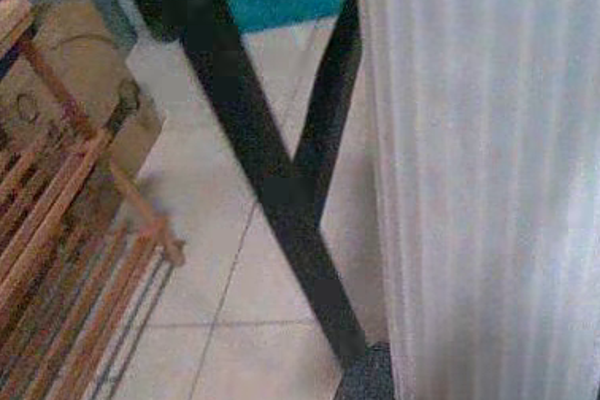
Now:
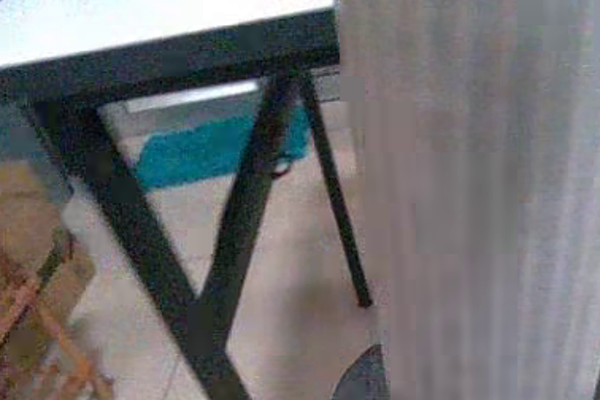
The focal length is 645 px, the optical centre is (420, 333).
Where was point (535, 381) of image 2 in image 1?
moved
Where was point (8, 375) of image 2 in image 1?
[81, 232]
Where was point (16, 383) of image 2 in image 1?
[89, 240]
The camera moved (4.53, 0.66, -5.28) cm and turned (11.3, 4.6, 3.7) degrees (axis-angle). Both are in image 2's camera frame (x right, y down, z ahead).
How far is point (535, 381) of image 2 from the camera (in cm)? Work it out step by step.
Same point in image 1: it moved, so can't triangulate
Depth by eye ≈ 5.7 cm
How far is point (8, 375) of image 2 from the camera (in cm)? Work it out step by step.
Same point in image 1: (81, 232)
Lens distortion: small
Without the rotation = (81, 232) rotated by (-11.3, -4.6, -3.7) degrees = (13, 383)
Shift in y = 383 − 375 = 8 px, too small to triangulate
Depth by eye ≈ 112.2 cm
